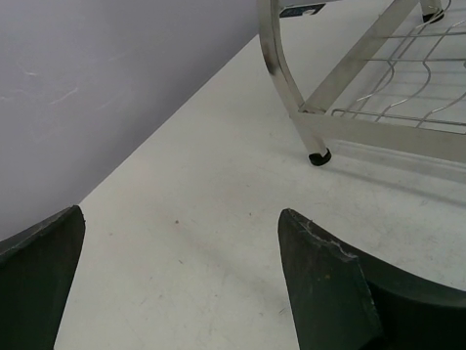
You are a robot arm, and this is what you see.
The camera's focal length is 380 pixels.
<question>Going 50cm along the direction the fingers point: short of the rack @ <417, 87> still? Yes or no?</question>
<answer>No.</answer>
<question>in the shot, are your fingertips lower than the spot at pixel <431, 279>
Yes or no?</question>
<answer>No.</answer>
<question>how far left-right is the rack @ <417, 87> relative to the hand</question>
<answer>25.1cm right.</answer>
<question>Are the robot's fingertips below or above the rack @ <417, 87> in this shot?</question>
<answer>Below.</answer>
